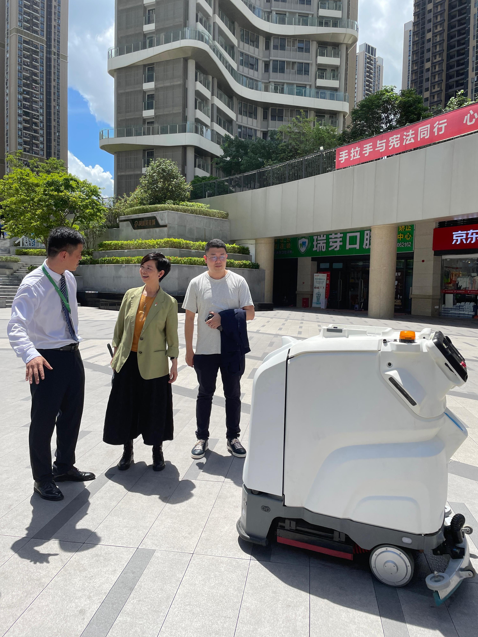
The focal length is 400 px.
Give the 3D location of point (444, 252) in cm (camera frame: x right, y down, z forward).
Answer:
(927, -296, 1814)

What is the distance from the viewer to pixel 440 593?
177 centimetres

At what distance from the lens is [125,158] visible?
35232mm

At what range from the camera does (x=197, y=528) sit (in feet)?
7.85

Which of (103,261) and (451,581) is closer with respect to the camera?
(451,581)

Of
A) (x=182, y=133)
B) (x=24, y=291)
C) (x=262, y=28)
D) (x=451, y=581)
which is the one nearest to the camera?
(x=451, y=581)

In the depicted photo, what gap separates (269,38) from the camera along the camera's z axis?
4075 cm

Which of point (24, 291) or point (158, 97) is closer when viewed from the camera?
point (24, 291)

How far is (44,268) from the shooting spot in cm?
271

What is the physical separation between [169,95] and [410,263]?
2529cm

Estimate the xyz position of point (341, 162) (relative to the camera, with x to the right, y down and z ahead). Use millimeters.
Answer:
(4225, -6431, 16647)

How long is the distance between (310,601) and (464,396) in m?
4.63

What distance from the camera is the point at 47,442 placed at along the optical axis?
2661 mm

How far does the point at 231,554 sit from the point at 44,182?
2124 cm

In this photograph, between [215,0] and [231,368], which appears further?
[215,0]

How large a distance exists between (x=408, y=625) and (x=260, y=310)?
16965 mm

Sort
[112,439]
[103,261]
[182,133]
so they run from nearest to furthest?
[112,439] < [103,261] < [182,133]

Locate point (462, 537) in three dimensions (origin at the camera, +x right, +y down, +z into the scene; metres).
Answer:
(1.11, 1.08, 1.99)

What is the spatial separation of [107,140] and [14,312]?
119 feet

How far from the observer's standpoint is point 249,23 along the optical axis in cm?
3834

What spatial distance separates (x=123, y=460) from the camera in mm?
3186

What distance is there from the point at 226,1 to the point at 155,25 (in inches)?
275

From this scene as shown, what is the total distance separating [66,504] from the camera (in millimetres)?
2653
